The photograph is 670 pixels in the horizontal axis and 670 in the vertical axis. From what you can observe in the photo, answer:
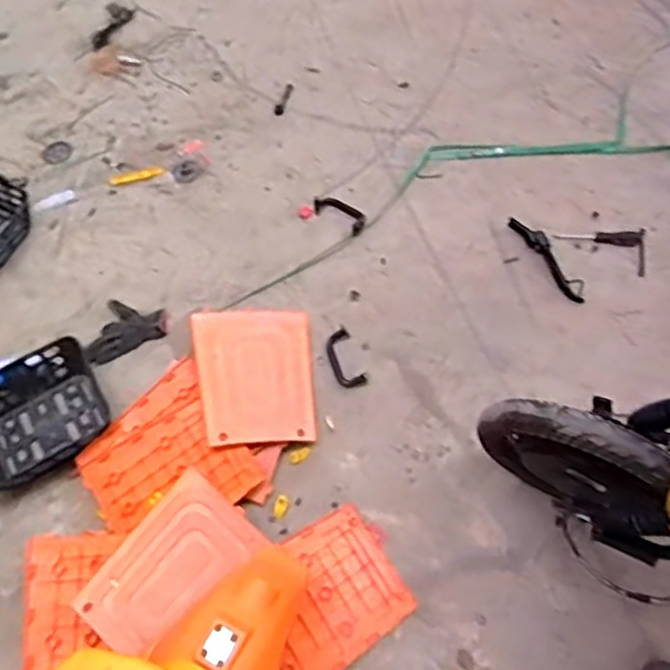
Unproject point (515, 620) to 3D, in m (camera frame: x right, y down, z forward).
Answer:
(0.334, 0.530, 1.293)

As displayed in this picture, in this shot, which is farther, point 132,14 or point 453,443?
point 132,14

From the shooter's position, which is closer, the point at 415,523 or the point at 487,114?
the point at 415,523

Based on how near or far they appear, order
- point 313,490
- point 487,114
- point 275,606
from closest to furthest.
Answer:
point 275,606 → point 313,490 → point 487,114

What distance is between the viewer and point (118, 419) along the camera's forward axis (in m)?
1.473

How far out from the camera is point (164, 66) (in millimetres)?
2068

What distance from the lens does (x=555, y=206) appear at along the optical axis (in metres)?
1.736

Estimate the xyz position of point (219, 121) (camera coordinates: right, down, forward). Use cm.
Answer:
(-33.3, -61.6, 192.7)

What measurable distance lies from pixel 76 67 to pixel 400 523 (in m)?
1.678

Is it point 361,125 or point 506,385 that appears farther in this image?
point 361,125

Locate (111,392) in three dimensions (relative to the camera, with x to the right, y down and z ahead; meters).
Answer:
(-0.514, 0.132, 1.562)

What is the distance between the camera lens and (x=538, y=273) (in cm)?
165.8

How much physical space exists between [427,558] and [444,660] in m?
0.179

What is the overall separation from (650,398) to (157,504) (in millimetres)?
1063

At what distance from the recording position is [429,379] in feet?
5.064

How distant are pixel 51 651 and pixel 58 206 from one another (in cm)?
112.1

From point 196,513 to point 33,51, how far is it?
1644 mm

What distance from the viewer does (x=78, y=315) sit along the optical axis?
1682 millimetres

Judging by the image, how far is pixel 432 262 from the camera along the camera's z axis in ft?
5.532

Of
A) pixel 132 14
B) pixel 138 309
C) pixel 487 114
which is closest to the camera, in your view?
pixel 138 309

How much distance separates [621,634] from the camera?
1266mm

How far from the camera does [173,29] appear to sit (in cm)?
214.2

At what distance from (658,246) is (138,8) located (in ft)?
5.758
